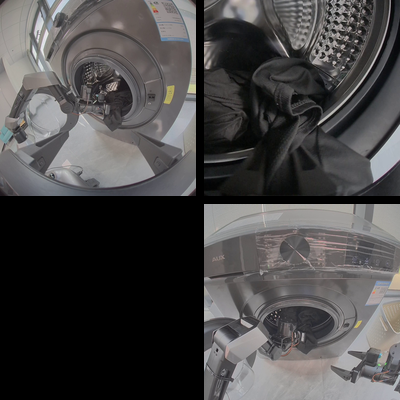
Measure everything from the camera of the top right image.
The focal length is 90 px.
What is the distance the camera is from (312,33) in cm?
27.4

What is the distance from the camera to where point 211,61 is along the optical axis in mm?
137

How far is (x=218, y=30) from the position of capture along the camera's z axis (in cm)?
10.5

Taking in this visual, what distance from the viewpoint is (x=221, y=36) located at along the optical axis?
12.0 centimetres

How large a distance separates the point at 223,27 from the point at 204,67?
11.6 cm

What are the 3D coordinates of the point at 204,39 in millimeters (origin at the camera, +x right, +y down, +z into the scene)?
(-204, -129, 93)

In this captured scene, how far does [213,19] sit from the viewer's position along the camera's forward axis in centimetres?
7.9

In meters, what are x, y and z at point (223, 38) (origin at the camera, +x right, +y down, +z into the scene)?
(-0.170, -0.139, 0.126)

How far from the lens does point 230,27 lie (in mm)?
118

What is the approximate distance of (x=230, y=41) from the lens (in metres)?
0.143

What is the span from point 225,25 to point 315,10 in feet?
0.892

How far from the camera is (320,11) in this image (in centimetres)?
22.0

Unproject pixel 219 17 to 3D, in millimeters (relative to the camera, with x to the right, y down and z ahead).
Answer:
(-153, -163, 84)

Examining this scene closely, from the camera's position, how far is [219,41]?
0.123 m
